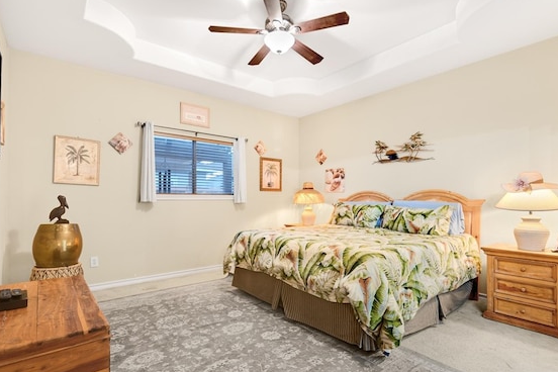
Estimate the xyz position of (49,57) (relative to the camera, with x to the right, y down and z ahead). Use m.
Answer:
(-2.50, -1.40, 3.18)

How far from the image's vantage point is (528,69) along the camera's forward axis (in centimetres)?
309

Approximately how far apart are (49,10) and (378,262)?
3272mm

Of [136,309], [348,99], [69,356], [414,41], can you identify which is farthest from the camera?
[348,99]

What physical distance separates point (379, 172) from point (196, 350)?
11.0 feet

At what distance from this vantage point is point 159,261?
3884mm

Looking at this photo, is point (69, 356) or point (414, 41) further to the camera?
point (414, 41)

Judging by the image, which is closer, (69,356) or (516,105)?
(69,356)

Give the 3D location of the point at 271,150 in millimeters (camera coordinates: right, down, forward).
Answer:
(-137, -626, 5214)

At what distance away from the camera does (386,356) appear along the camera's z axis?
2012mm

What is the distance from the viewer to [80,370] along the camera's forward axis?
3.32 feet

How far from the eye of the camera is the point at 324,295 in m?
2.26

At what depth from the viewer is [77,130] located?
335 centimetres

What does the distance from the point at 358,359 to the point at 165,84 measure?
3.81m

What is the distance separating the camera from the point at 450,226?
10.4 feet

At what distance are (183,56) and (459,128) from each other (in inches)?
135

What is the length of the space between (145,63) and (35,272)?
2375 millimetres

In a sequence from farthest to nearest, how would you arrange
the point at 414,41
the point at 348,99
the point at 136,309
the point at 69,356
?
the point at 348,99 → the point at 414,41 → the point at 136,309 → the point at 69,356

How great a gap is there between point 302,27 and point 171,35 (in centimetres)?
157

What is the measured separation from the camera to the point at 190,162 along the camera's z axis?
4.31 meters

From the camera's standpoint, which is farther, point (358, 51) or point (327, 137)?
point (327, 137)

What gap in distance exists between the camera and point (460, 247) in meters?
2.93

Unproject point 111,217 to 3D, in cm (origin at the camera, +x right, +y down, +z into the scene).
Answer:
(-202, 38, 355)
